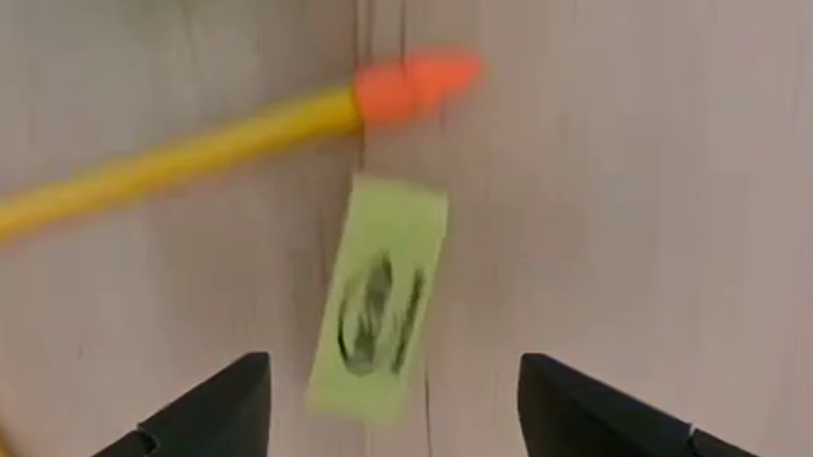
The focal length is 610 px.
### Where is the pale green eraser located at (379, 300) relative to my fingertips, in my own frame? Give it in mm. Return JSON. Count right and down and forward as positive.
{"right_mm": -3, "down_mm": -7, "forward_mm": 19}

